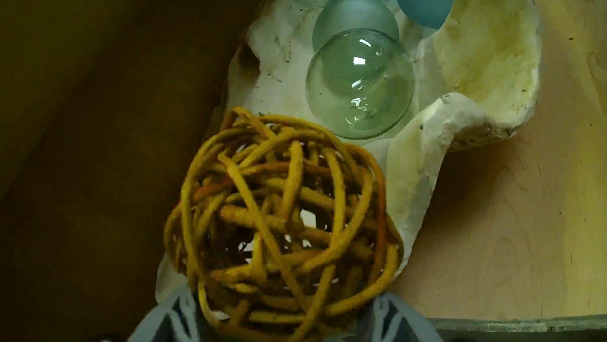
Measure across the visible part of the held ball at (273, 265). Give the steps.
Real span ≈ 7.2 cm
Edge pixels: (242, 340), (330, 132)
Span in the image = √((330 - 242)² + (340 - 132)²) = 226 px
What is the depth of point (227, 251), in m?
0.102
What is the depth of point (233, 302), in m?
0.096
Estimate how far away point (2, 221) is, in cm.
28.0
